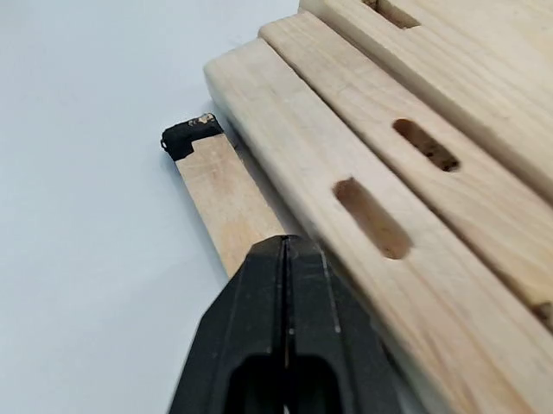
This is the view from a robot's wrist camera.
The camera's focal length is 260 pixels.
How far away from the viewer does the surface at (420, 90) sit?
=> Looks like 12.0 cm.
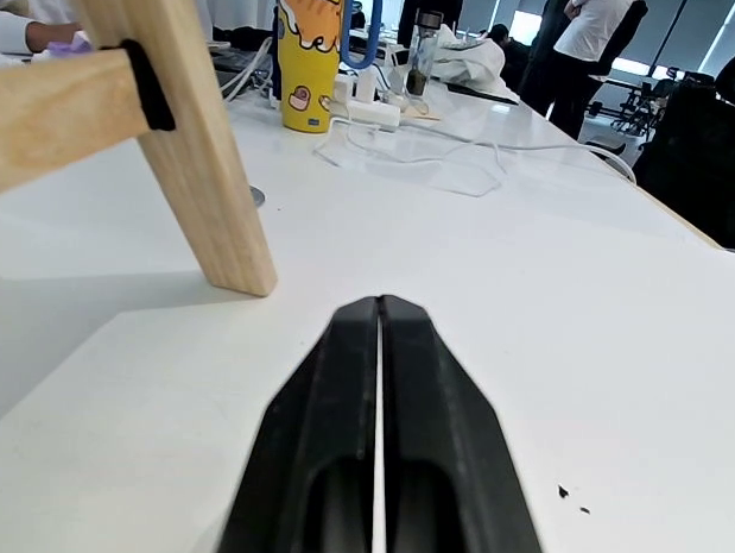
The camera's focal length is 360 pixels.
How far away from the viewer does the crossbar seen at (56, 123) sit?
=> Looks like 11.0 cm.
